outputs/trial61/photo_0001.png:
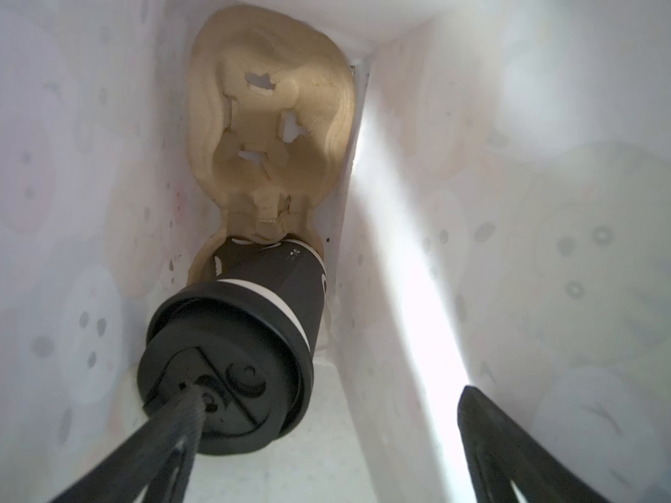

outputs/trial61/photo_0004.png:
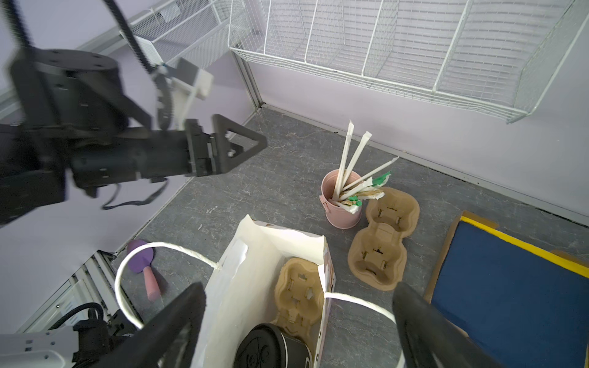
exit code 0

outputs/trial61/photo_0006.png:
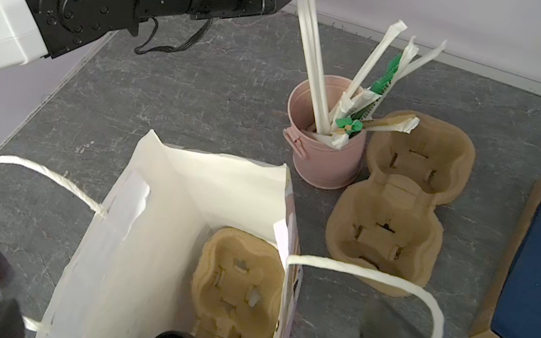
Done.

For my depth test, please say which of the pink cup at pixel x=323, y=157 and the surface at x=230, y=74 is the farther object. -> surface at x=230, y=74
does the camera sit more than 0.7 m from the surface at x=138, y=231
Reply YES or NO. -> NO.
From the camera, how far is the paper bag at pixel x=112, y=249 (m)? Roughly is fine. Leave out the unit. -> 0.28
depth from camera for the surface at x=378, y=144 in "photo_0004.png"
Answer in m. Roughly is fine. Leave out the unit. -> 0.65
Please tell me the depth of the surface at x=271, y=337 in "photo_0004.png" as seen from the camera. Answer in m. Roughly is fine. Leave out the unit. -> 0.31
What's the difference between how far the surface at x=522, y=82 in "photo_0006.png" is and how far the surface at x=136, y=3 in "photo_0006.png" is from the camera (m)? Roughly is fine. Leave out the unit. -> 0.33
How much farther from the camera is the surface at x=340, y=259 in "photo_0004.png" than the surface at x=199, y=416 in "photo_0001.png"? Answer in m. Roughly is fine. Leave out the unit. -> 0.39
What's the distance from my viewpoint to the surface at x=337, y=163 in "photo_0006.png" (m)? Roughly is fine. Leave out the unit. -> 0.50
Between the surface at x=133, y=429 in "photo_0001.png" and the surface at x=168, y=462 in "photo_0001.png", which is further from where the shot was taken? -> surface at x=133, y=429 in "photo_0001.png"
